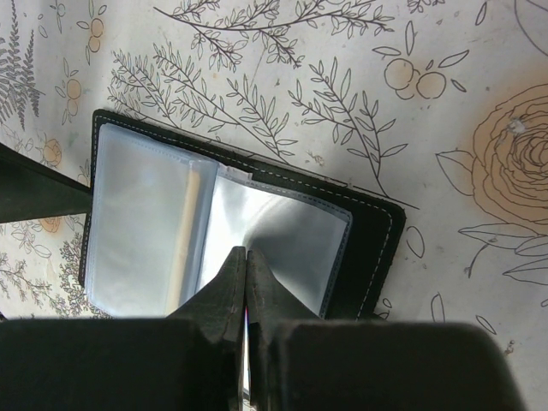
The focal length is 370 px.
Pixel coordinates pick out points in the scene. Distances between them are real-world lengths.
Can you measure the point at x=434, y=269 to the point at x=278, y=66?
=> 9.0 cm.
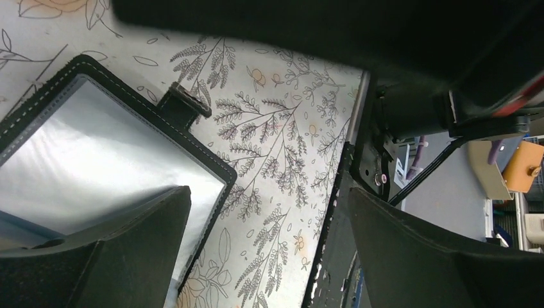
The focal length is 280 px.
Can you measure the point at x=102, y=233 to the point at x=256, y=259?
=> 11.8 cm.
